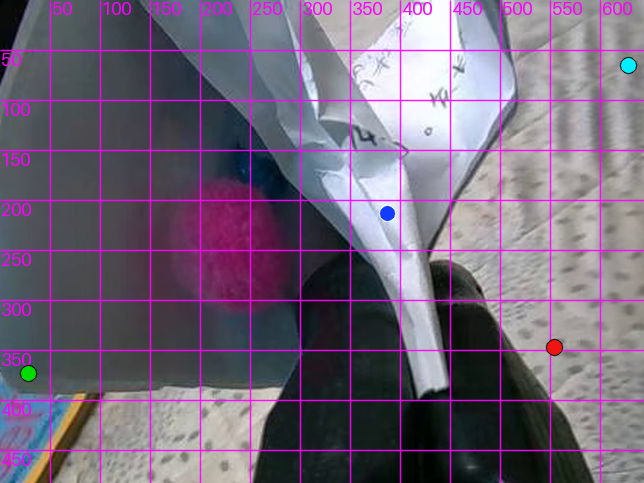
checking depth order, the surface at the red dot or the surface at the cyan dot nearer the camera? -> The surface at the red dot.
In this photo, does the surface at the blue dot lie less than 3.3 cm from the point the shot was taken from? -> Nope.
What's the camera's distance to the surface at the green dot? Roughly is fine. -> Around 8 cm.
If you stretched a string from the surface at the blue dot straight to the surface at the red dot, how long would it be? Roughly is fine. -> Around 26 cm.
